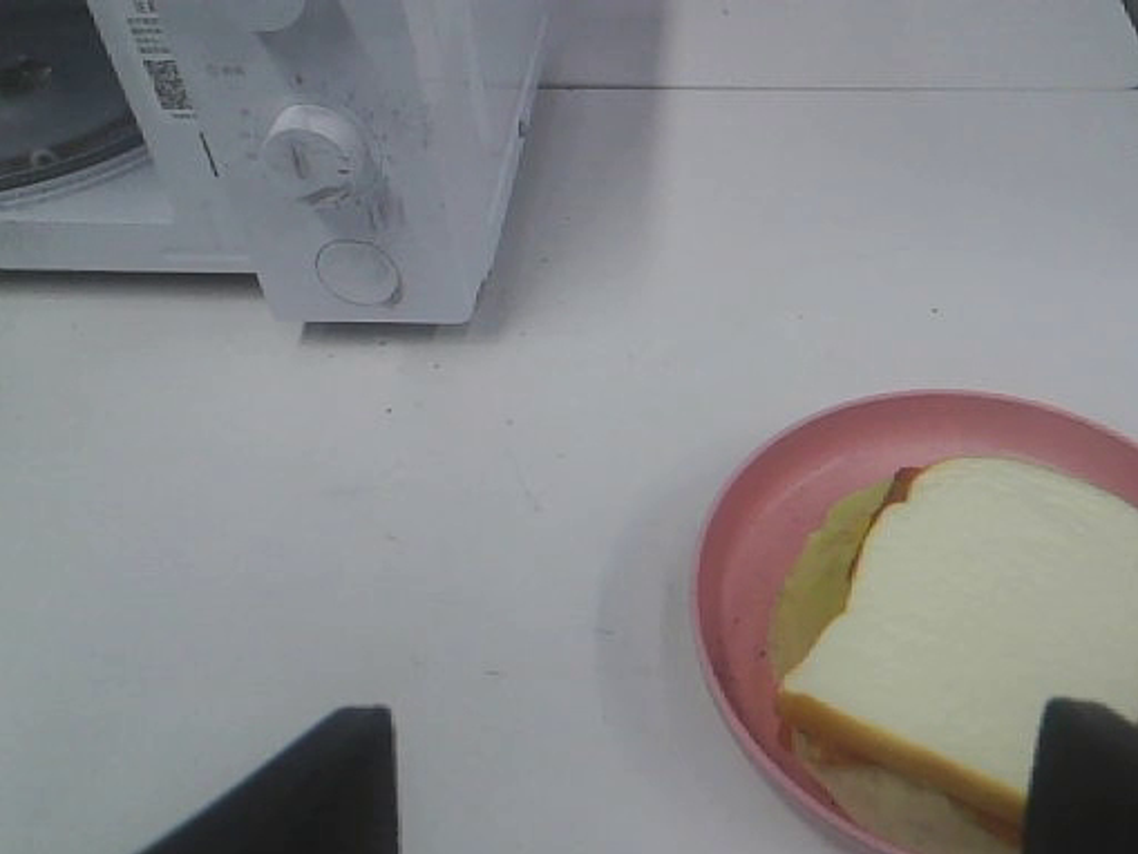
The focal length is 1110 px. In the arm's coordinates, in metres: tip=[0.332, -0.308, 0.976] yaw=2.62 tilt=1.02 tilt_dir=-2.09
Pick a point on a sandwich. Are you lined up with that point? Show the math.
Sandwich: at (982, 629)
Spot straight below the gripper: below the image
Error right in the image ~ 0.093 m
Error up in the image ~ 0.137 m
Image right, in the arm's axes = (cos(yaw), sin(yaw)) = (cos(2.62), sin(2.62)) = (-0.867, 0.498)
Image up, in the arm's axes = (-sin(yaw), cos(yaw)) = (-0.498, -0.867)
Move = error right * image right + error up * image up = 0.093 * (-0.867, 0.498) + 0.137 * (-0.498, -0.867) = (-0.149, -0.072) m
New position = tip + move = (0.332, -0.308) + (-0.149, -0.072) = (0.183, -0.380) m
Length of the move = sqrt((-0.149)**2 + (-0.072)**2) = 0.165 m
Lined up (within 0.02 m)? 0.165 >= 0.02, so no
